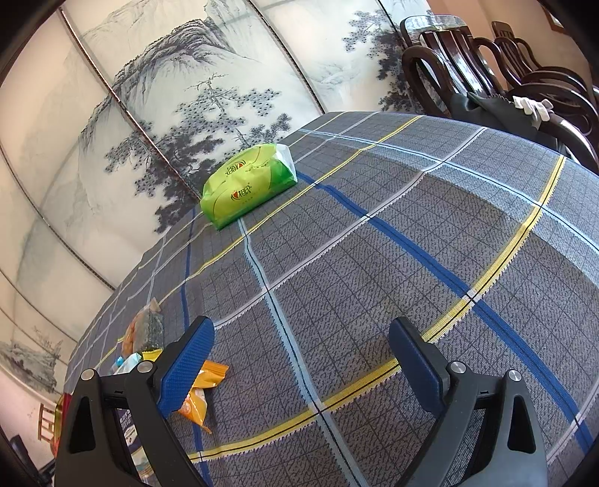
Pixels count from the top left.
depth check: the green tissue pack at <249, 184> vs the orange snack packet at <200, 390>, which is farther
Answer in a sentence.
Comparing the orange snack packet at <200, 390> and the green tissue pack at <249, 184>, the more distant object is the green tissue pack.

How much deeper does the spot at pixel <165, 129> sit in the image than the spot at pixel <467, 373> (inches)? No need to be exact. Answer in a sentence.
The depth of the spot at pixel <165, 129> minus the depth of the spot at pixel <467, 373> comes out to 17 inches.

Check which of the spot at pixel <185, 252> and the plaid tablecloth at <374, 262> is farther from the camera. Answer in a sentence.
Of the pair the spot at pixel <185, 252> and the plaid tablecloth at <374, 262>, the one farther out is the spot at pixel <185, 252>.

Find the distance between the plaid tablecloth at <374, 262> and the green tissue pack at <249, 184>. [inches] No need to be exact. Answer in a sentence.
Measured in 3D, the distance from the plaid tablecloth at <374, 262> to the green tissue pack at <249, 184> is 8 inches.

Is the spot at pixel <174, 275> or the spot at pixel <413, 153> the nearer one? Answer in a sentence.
Of the spot at pixel <174, 275> and the spot at pixel <413, 153>, nearest the camera position is the spot at pixel <413, 153>.

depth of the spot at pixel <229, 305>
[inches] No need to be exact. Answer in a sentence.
The estimated depth of the spot at pixel <229, 305> from the camera is 8 inches.

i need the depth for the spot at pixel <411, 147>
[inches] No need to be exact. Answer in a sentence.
From where the picture was taken, the spot at pixel <411, 147> is about 9 inches away.

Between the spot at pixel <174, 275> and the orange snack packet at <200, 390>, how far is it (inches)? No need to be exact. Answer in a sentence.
A string stretched from the orange snack packet at <200, 390> to the spot at pixel <174, 275> would measure 9 inches.

